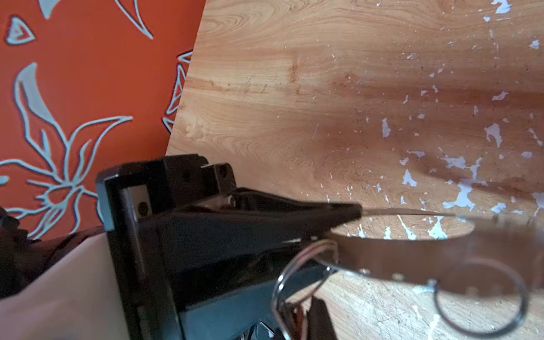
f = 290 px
Camera distance of the surface at (454, 109)?
[A] 11.5 centimeters
[B] 24.4 centimeters
[C] 52.2 centimeters
[D] 111.3 centimeters
[B] 24.4 centimeters

Length of the straight line joining the surface at (531, 51) and the surface at (454, 109)?
[A] 23.3 centimeters
[B] 6.9 centimeters
[C] 12.7 centimeters
[B] 6.9 centimeters

What's the as-the-crow-flies distance from the surface at (183, 165) to the surface at (457, 216)?
[A] 11.0 centimeters
[B] 22.1 centimeters
[B] 22.1 centimeters

How far is the surface at (336, 210) from me, looking through this camera?
[A] 12.1 centimeters
[B] 41.0 centimeters
[C] 18.1 centimeters
[D] 27.3 centimeters
[A] 12.1 centimeters

How much further from the lens than the surface at (457, 216) is the surface at (11, 144)?
[A] 89.2 centimeters
[B] 62.3 centimeters
[C] 43.5 centimeters
[D] 30.3 centimeters
[D] 30.3 centimeters

Range to the surface at (183, 165)?
[A] 7.3 centimeters
[B] 34.5 centimeters
[C] 15.9 centimeters
[C] 15.9 centimeters

